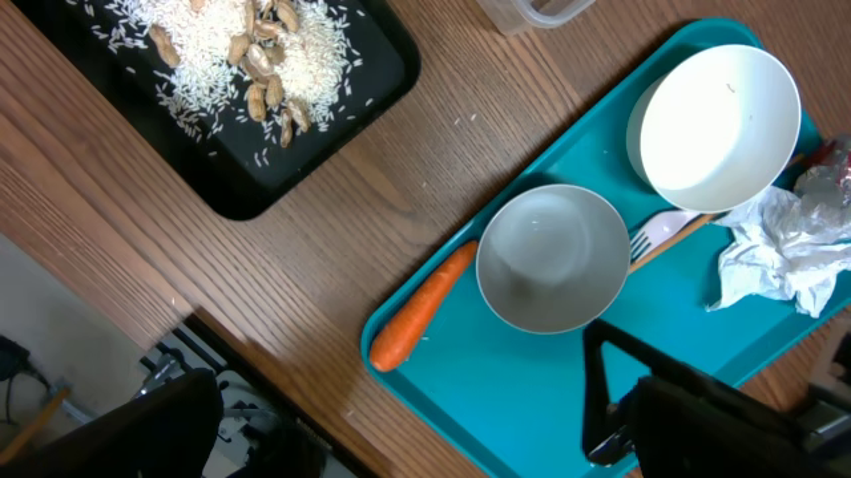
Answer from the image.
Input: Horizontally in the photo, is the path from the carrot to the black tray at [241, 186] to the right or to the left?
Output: left
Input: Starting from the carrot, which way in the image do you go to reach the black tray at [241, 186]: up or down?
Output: up
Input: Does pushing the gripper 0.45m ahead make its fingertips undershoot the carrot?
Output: No.
